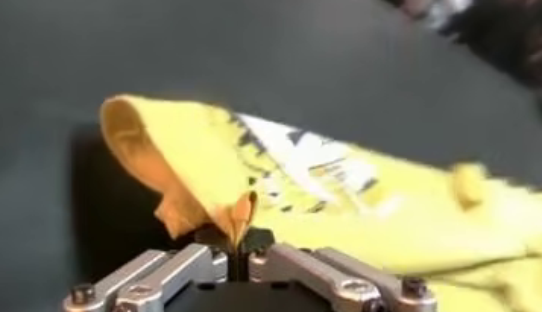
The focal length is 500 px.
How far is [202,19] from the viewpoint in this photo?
38.3 cm

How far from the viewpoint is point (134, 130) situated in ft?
0.81

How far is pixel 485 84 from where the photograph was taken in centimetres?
82.8

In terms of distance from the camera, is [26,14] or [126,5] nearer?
[26,14]

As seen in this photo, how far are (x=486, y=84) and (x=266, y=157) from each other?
0.64 metres

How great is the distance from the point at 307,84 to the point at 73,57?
220 mm

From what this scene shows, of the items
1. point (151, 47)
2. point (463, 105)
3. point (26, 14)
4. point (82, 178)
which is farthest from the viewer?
point (463, 105)

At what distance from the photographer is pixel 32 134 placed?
226 mm

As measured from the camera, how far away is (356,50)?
553 mm

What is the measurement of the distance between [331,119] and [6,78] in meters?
0.27

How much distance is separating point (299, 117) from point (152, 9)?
141 mm

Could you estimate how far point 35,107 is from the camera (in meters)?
0.23

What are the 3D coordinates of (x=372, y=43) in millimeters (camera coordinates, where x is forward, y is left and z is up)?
(601, -119, 134)

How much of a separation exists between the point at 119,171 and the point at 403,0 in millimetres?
2215

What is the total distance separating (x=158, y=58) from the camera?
12.64 inches

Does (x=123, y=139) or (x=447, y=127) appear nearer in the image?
(x=123, y=139)

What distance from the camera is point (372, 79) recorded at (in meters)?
0.54

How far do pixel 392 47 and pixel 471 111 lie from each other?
0.494 feet

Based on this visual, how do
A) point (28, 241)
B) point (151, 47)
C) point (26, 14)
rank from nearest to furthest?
point (28, 241) < point (26, 14) < point (151, 47)

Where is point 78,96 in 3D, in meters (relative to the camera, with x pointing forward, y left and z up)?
(0.257, 0.104, 0.032)

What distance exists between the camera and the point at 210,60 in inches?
14.15

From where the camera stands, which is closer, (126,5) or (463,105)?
(126,5)

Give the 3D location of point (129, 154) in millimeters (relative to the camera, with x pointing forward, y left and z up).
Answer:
(243, 70, 1)
